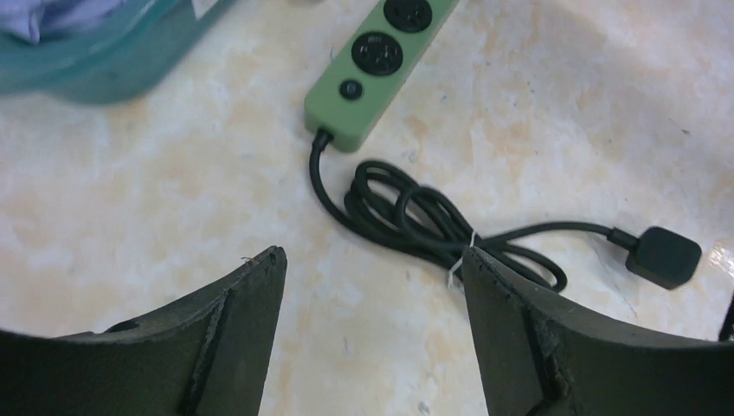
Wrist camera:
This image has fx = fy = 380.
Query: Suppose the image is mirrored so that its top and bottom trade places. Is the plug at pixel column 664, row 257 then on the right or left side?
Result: Right.
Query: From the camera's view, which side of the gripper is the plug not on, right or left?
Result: Left.
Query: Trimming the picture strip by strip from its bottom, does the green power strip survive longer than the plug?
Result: Yes.
